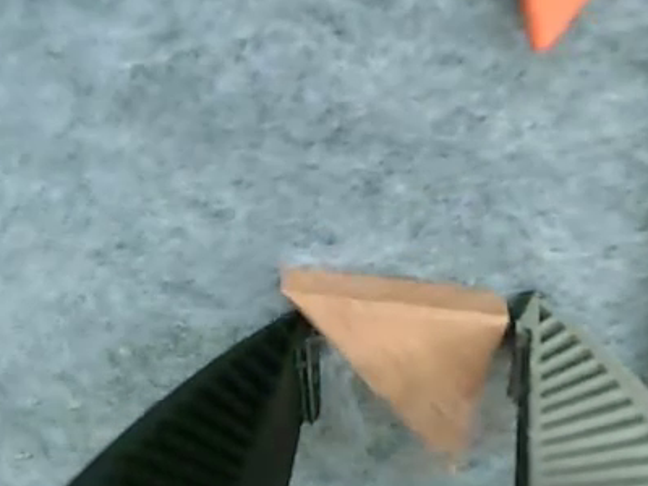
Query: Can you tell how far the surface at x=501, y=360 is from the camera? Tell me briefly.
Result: About 12.4 centimeters.
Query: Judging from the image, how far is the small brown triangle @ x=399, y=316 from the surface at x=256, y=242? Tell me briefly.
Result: About 2.5 centimeters, straight-line.
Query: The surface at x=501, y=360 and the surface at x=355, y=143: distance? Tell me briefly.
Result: My estimate is 4.7 centimeters.
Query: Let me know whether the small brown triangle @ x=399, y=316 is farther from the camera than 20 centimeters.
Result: No.
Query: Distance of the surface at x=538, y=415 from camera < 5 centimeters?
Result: No.
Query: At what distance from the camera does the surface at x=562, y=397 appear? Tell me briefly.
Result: About 9.6 centimeters from the camera.
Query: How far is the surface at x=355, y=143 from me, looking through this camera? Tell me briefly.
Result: Roughly 10.4 centimeters.
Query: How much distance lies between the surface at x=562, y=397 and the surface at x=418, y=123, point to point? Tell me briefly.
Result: About 4.1 centimeters apart.
